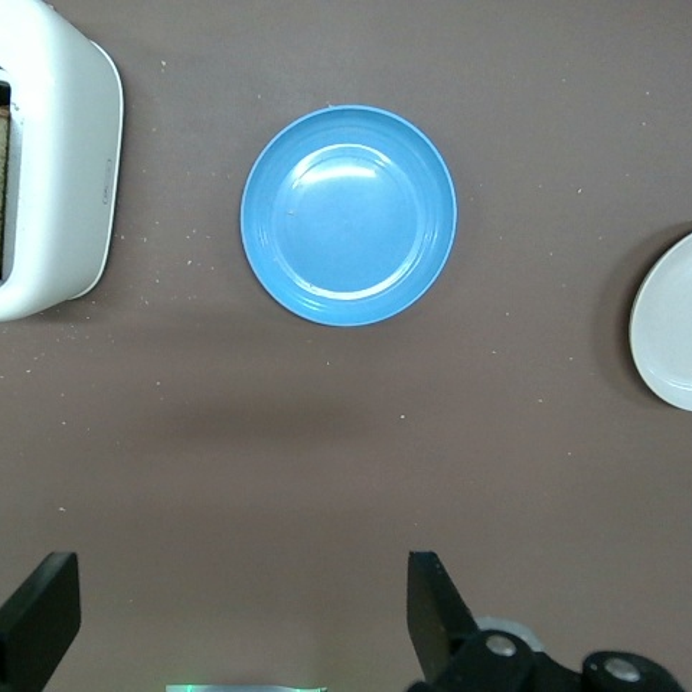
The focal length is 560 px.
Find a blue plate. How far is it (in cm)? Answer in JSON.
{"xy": [348, 212], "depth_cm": 52.7}
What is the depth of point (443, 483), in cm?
61.2
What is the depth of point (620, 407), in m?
0.595
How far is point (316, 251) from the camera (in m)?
0.535
